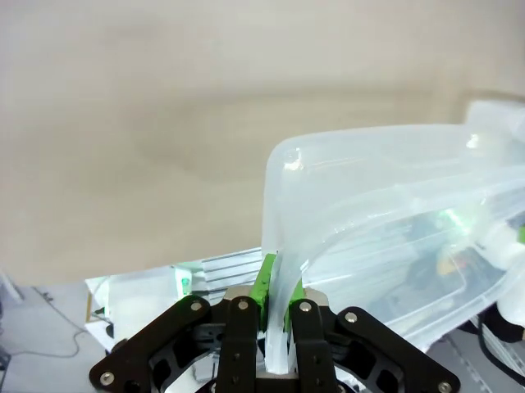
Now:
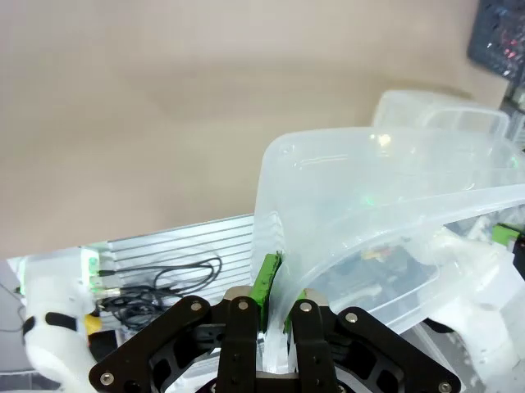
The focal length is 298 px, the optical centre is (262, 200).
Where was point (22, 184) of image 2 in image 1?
[133, 193]
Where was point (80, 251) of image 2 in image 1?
[174, 272]
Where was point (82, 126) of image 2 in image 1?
[211, 131]
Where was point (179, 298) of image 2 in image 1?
hidden
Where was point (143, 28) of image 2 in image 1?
[279, 34]
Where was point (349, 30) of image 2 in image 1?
[444, 45]
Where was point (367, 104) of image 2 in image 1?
[459, 115]
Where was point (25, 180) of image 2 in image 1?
[138, 188]
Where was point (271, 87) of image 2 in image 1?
[388, 98]
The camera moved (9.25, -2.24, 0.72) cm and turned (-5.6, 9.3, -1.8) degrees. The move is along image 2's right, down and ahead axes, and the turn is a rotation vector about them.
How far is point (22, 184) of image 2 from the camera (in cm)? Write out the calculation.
In image 1: (133, 193)
Lens distortion: too large to triangulate
Depth by eye ≈ 26.2 cm
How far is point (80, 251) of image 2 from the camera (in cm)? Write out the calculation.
In image 1: (174, 272)
Lens distortion: too large to triangulate
Depth by eye ≈ 48.9 cm
